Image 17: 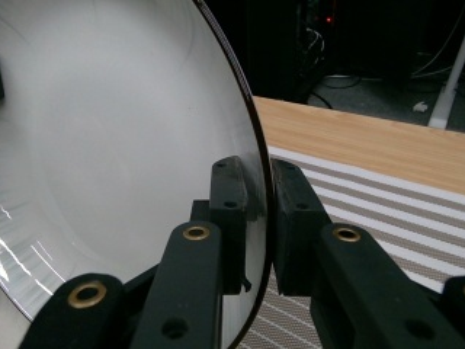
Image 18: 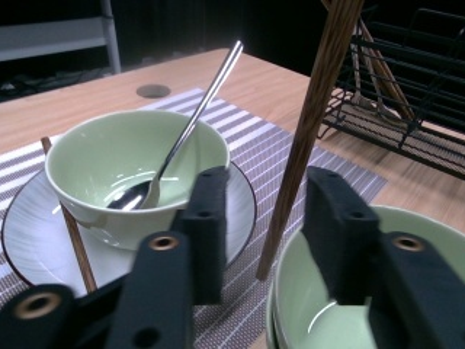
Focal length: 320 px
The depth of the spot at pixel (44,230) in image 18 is 23.5cm.
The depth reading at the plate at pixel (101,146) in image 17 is 14.7cm.
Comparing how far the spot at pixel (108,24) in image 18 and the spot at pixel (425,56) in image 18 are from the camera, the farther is the spot at pixel (108,24) in image 18.
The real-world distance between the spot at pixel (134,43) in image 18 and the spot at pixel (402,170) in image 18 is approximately 216.6cm.
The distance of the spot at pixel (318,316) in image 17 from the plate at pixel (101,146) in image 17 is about 12.0cm.
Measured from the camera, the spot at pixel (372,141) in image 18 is 34.8cm away.
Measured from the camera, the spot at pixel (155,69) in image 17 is 11.2cm away.
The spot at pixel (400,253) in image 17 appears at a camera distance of 28.8cm.
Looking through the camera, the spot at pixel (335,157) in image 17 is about 39.7cm away.
